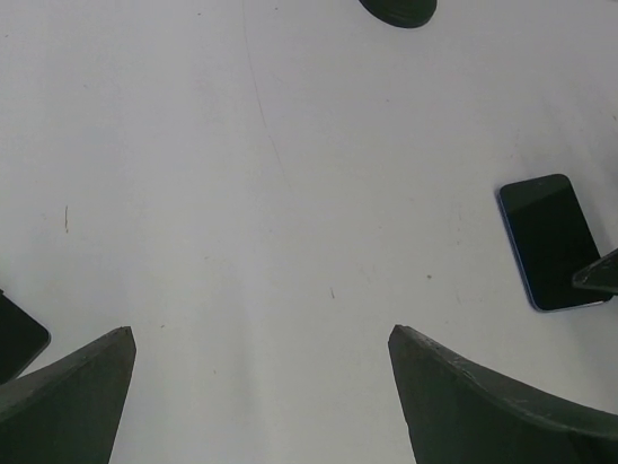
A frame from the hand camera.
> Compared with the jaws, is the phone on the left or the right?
right
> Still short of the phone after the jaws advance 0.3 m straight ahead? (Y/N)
N
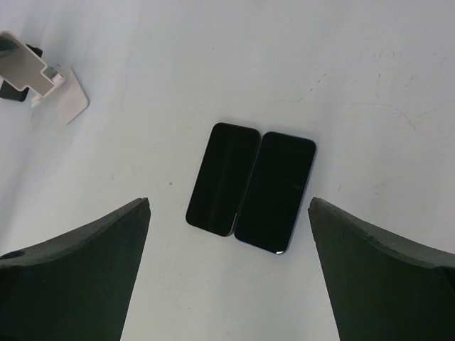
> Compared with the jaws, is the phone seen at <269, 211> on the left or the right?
right
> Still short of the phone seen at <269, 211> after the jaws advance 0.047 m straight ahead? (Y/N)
Y
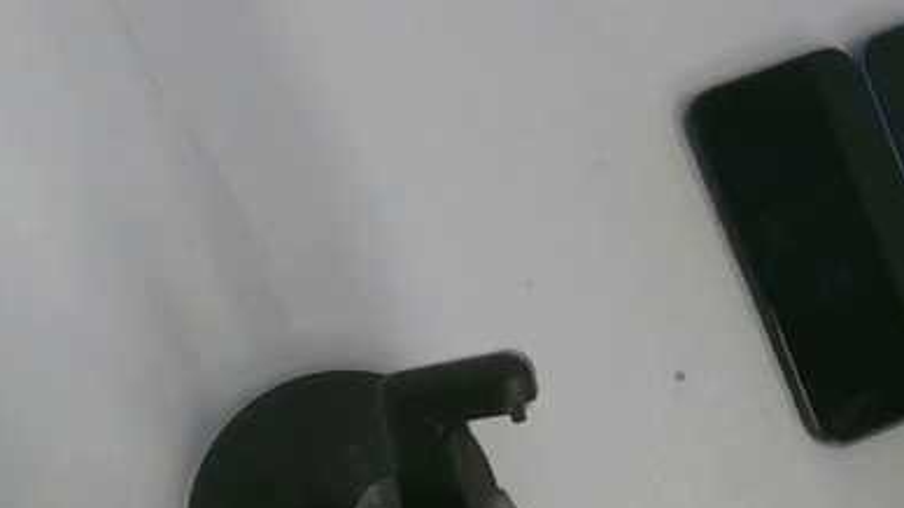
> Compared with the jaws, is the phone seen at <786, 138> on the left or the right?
right
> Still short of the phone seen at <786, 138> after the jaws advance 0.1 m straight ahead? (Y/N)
Y
